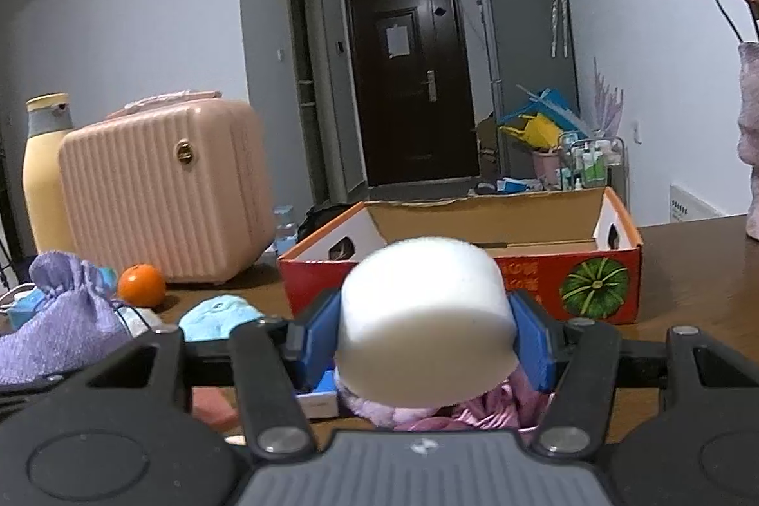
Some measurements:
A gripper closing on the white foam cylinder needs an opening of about 4.7 centimeters.
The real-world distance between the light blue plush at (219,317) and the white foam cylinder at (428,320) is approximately 35.3 centimeters.
